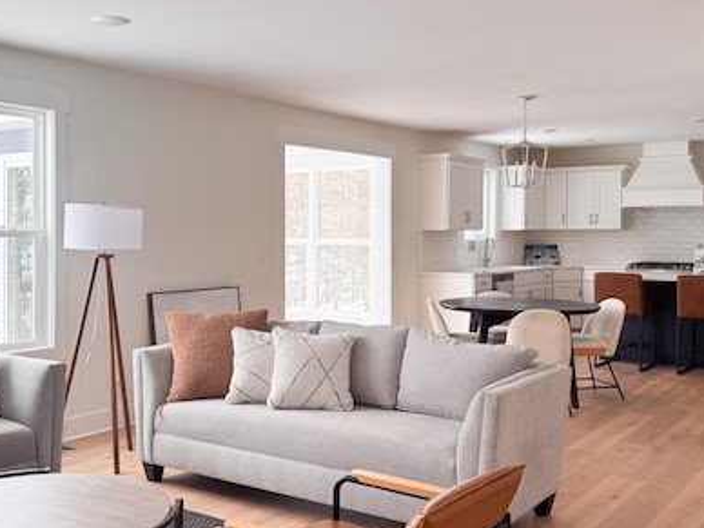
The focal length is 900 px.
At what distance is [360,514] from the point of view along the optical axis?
4050 mm

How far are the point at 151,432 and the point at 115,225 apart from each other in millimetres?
1163

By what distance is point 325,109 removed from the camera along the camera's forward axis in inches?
306

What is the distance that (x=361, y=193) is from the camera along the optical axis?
9.34 meters

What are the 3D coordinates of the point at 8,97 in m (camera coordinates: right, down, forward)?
(-1.98, -0.96, 5.15)

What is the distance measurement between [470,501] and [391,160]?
275 inches

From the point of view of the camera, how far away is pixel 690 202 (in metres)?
10.3

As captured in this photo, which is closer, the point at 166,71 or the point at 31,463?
the point at 31,463

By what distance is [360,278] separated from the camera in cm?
931

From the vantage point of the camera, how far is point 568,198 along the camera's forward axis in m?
11.3

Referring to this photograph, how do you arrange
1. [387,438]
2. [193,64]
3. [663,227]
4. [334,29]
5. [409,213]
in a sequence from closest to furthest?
[387,438], [334,29], [193,64], [409,213], [663,227]

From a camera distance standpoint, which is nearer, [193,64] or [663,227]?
[193,64]

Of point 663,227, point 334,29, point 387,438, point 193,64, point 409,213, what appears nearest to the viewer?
point 387,438

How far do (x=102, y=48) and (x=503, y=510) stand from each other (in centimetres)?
386

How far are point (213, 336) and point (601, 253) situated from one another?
7.76 m

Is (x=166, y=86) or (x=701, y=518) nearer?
(x=701, y=518)

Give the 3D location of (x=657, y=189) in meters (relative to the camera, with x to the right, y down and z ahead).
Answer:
(3.50, -0.84, 10.56)

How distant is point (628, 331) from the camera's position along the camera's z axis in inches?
352

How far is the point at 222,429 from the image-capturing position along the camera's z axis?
425 centimetres

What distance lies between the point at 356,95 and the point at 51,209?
2633 millimetres

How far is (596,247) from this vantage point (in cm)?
1143

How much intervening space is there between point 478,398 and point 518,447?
0.30 metres

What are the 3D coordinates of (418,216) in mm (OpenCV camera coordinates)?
(684, -484, 9435)
